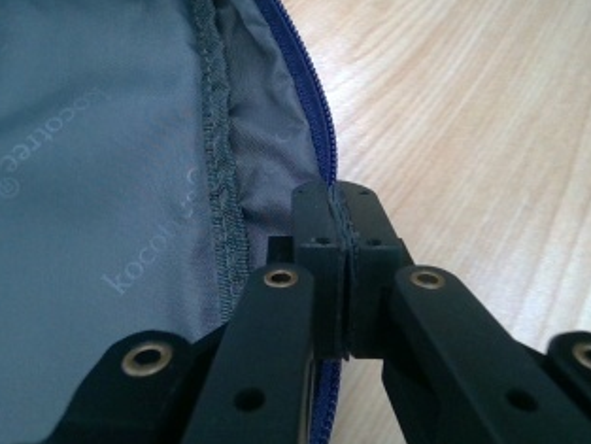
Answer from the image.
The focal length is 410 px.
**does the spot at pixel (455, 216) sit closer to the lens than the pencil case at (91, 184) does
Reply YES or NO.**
NO

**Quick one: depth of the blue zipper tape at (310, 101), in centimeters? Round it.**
It's 14 centimeters away.

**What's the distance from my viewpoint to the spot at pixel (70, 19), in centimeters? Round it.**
The depth is 15 centimeters.

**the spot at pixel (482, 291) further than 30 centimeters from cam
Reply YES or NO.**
NO

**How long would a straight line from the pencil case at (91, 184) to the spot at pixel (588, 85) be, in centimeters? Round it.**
Around 21 centimeters.

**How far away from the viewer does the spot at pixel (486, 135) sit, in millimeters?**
The spot at pixel (486, 135) sits about 166 millimeters away.

